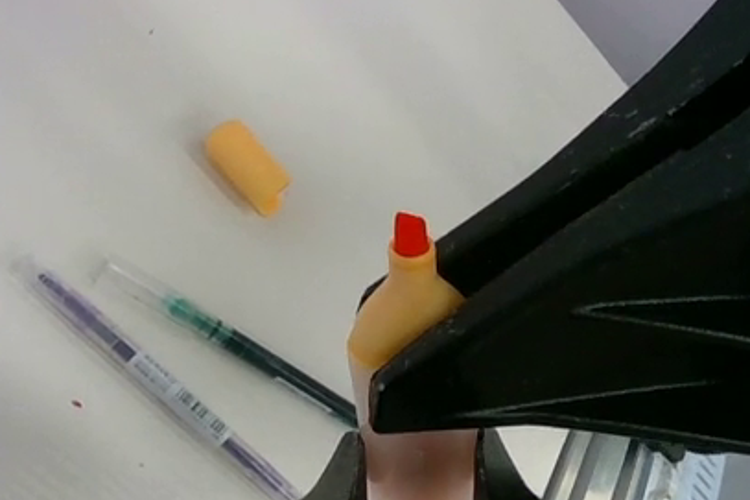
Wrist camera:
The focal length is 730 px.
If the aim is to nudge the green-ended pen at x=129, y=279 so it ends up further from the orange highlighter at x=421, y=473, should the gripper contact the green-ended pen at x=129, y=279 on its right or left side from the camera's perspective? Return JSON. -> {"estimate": "right"}
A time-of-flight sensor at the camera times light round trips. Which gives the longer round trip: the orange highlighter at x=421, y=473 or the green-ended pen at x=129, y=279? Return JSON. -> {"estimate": "the green-ended pen"}
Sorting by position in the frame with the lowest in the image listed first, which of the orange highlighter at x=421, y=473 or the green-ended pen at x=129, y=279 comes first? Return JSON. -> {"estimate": "the orange highlighter"}
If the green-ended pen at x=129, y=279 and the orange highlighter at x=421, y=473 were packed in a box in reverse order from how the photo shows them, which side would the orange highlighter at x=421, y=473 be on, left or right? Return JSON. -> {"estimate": "left"}
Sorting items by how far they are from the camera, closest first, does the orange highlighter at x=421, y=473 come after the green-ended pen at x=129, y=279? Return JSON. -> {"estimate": "no"}
